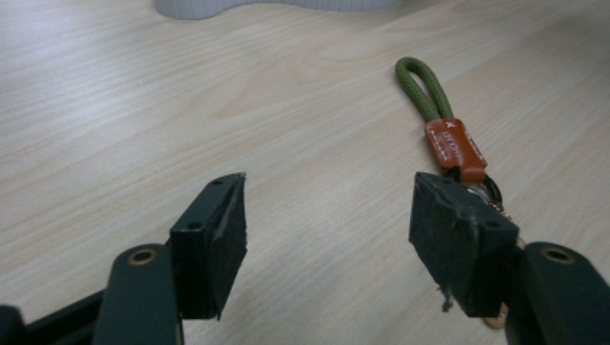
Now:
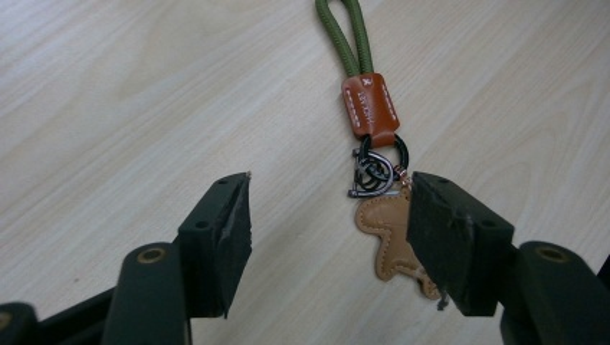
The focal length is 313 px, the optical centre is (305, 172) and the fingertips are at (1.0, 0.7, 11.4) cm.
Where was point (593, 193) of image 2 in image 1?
out of view
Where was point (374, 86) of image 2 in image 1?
[457, 130]
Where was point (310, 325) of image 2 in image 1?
out of view
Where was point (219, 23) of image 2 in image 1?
[312, 77]
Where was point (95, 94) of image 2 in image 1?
[199, 111]
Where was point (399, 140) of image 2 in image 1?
[488, 178]
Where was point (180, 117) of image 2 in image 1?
[271, 136]
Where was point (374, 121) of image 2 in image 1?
[462, 157]
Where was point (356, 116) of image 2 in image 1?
[442, 151]
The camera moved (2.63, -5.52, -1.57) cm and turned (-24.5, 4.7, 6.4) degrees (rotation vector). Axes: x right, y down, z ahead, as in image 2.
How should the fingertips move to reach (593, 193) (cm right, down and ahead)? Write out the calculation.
In image 1: out of view, so can't triangulate
Depth ≈ 17.5 cm
Right of the camera ≈ 16.3 cm
Down from the camera ≈ 1.2 cm
From the fingertips = (right, down, depth) - fingertips = (16.3, 1.2, 17.5) - (1.0, 0.7, 11.4) = (15.3, 0.5, 6.1) cm
Between the fingers? no
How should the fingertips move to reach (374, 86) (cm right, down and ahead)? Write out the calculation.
In image 1: (457, 130)
Lens distortion: small
With the camera's turn undone = (457, 130) rotated by (24.5, -4.7, -6.4) degrees = (436, -39)
Shift in y = -39 - 86 = -125 px
Pixels from centre = -39 - 172 = -211 px
Depth = (focal length · move down - pixels from centre · move ahead) / shift = (313 · (-5.52) - (-211) · (-1.57)) / (-125) = (-1727.76 - 331.27) / (-125) = -2059.03 / (-125) = 16.5 cm
Right of the camera = (x - centre x) · depth / focal length = (374 - 305) · 16.5 / 313 = 3.6 cm
Down from the camera = (y - centre y) · depth / focal length = (86 - 172) · 16.5 / 313 = -4.5 cm
From the fingertips = (right, down, depth) - fingertips = (3.6, -4.5, 16.5) - (1.0, 0.7, 11.4) = (2.6, -5.2, 5.1) cm
Between the fingers? no
